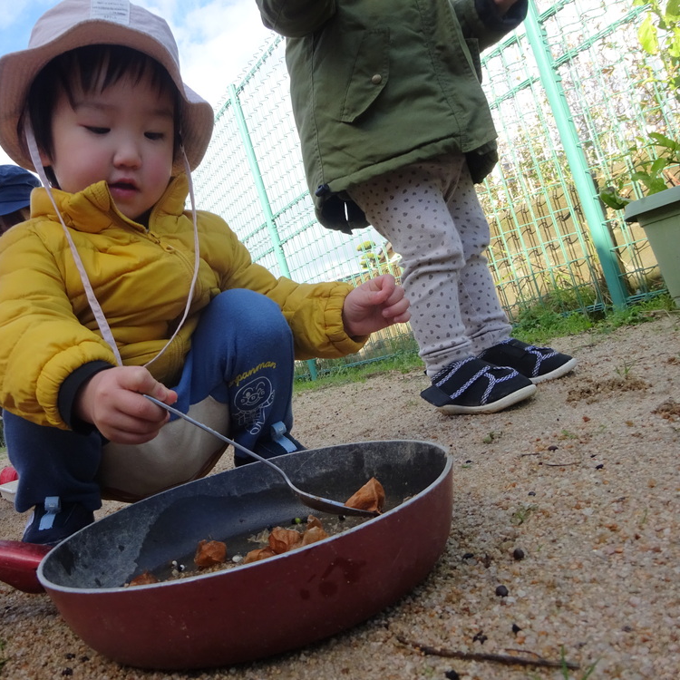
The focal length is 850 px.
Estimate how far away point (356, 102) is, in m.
1.01
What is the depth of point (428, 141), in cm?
97.5
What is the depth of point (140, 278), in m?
0.81
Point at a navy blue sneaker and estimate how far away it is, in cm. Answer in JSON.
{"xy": [477, 387], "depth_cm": 98.1}
